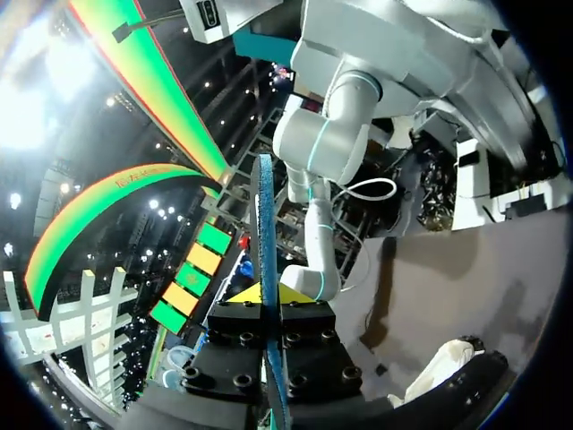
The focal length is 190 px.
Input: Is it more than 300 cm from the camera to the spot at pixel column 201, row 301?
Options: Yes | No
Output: Yes
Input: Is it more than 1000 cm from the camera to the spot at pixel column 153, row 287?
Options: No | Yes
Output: No
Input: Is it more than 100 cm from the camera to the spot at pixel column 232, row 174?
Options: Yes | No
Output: Yes
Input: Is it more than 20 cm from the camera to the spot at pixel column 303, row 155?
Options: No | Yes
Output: Yes
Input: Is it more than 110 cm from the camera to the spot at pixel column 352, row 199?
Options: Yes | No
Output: Yes
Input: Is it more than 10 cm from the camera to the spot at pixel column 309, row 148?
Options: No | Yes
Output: Yes
